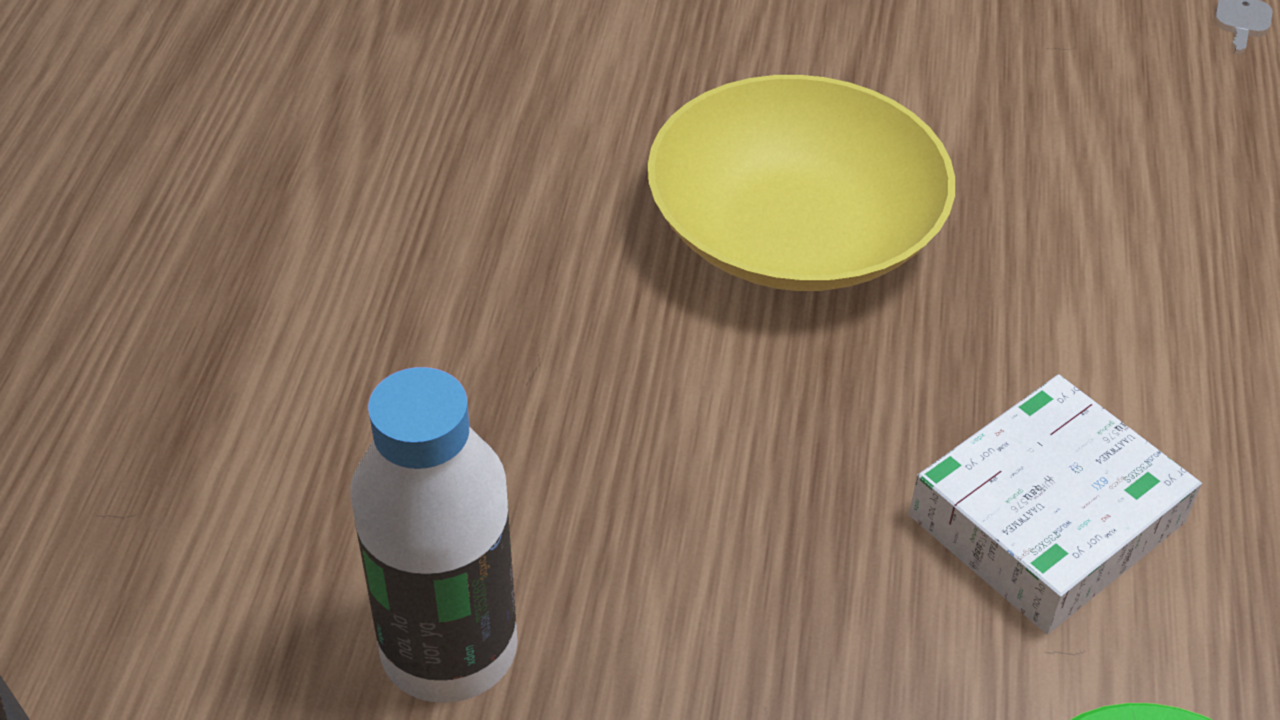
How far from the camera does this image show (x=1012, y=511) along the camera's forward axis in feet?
2.053

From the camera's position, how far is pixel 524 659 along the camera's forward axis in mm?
611

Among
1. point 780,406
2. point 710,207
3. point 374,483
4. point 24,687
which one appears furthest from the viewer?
point 710,207

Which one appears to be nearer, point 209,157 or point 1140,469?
point 1140,469

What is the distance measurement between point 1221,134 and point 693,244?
0.932 feet

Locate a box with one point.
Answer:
(1053,501)

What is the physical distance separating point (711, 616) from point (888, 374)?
0.470 ft

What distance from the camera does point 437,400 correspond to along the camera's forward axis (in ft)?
1.698

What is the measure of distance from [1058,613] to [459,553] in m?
0.225

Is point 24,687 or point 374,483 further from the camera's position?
point 24,687

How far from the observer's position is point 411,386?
1.710 ft

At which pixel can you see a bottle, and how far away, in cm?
[434,540], 52.9 cm

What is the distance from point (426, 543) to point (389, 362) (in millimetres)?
190

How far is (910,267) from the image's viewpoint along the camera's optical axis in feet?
2.457

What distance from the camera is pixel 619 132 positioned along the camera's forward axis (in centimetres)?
80.8

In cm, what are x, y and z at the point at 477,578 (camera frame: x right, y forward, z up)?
(-5.3, 55.1, -7.1)

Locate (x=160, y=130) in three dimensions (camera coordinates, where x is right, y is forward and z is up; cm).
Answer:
(-22.8, 80.4, 10.9)

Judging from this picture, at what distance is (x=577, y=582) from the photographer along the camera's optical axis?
63.4 cm

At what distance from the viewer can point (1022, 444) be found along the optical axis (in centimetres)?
64.7
